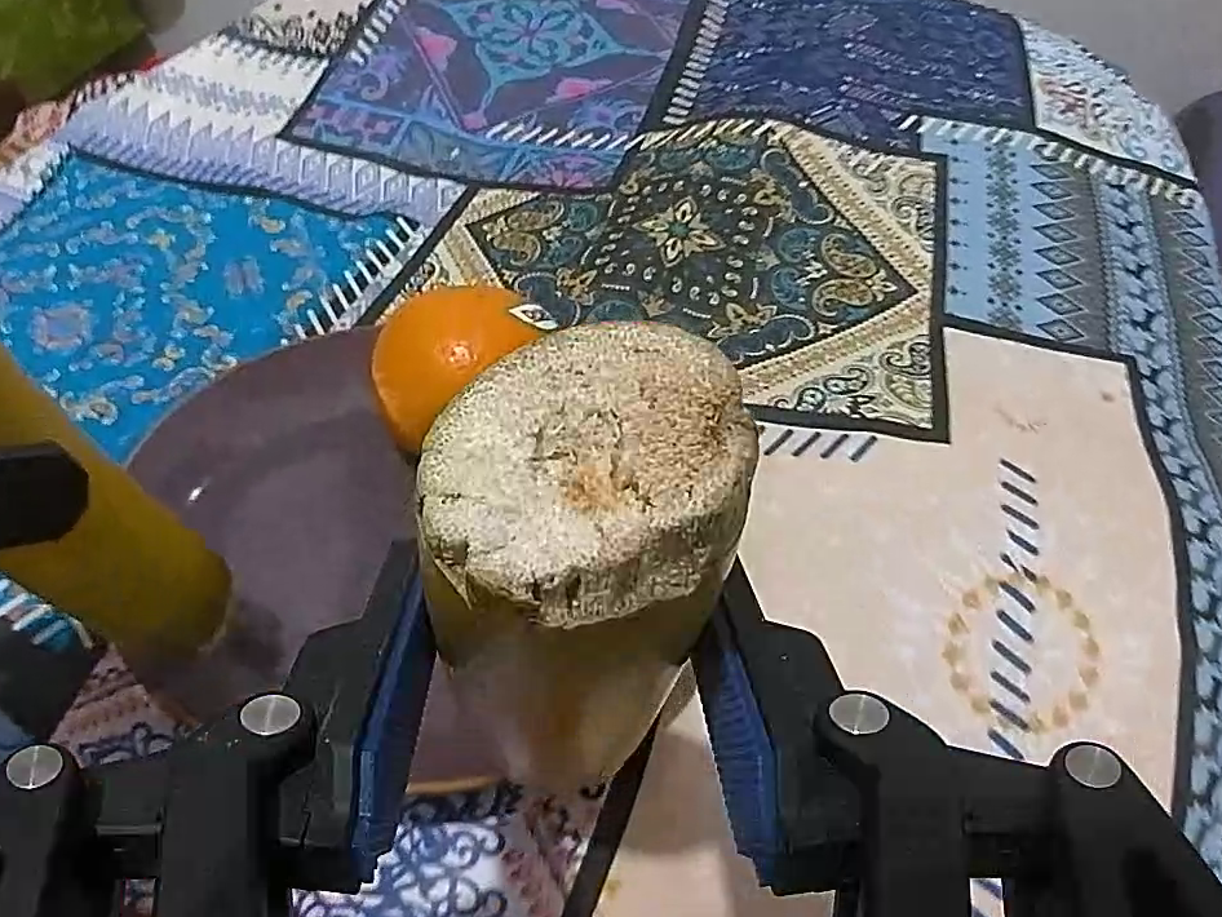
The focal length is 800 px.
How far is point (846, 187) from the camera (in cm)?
36.1
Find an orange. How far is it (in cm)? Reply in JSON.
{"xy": [445, 335], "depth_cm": 24.9}
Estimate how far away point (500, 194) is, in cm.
40.5
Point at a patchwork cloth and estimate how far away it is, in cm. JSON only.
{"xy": [1026, 504], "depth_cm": 23.3}
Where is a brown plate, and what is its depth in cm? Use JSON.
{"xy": [279, 463], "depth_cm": 26.8}
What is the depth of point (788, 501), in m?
0.250
